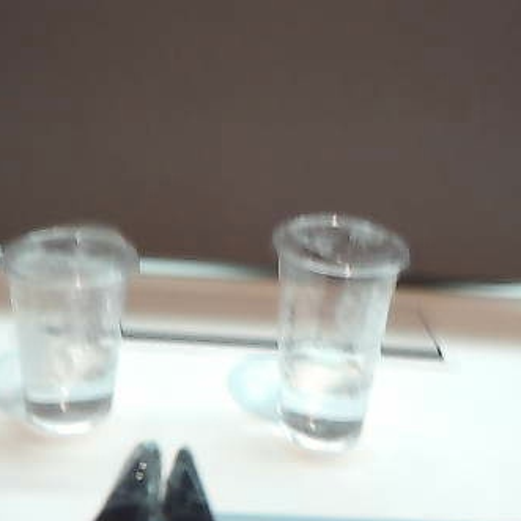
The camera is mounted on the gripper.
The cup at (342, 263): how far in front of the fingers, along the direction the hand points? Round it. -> 13 inches
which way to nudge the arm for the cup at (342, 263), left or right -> right
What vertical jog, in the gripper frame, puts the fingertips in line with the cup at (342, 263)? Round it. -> down: 8 inches
